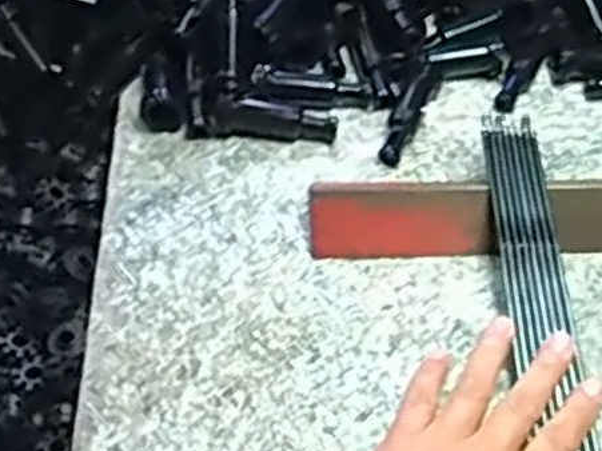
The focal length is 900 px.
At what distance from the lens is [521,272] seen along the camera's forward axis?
44.1cm

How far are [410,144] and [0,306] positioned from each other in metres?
0.234

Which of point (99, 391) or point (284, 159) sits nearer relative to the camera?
point (99, 391)

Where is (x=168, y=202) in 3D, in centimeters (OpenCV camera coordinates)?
(-6.9, -1.1, 50.3)

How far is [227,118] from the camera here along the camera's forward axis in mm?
523

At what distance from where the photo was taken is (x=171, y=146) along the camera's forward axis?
0.527 metres

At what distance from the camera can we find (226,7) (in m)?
0.524

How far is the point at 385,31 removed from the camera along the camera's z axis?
21.23 inches

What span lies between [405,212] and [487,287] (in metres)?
0.059

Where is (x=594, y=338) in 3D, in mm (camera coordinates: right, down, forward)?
(150, 57, 441)

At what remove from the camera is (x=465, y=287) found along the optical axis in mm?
463

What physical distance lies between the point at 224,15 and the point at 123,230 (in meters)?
0.134

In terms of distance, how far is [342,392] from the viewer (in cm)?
42.8

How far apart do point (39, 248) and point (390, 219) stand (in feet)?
0.587

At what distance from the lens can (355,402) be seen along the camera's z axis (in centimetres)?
42.5

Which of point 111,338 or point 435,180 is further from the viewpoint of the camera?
point 435,180

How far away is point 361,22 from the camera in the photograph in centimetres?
55.8

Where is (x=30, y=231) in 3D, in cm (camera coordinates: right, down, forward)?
(-13.5, 0.5, 48.4)

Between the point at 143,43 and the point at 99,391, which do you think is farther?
the point at 143,43

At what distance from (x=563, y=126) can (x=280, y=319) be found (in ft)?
0.691

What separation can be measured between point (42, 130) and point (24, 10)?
0.063 m
